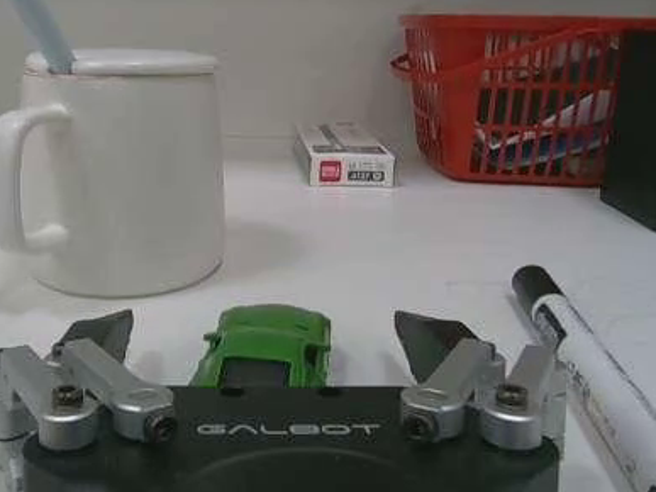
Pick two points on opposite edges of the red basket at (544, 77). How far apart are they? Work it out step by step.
Real size ≈ 11.4 cm
Edge pixels: (543, 183), (546, 17)
Size in pixels = √((546 - 543)² + (183 - 17)²) = 166 px
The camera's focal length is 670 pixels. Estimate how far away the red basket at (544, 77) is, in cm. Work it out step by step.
Distance = focal length × real size / size in pixels = 670 × 11.4 / 166 = 46.0 cm
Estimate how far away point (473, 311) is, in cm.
26.8
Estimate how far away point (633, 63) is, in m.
0.40
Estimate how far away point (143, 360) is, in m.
0.22
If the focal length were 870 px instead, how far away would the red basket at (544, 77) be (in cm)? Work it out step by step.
Distance = focal length × real size / size in pixels = 870 × 11.4 / 166 = 59.7 cm
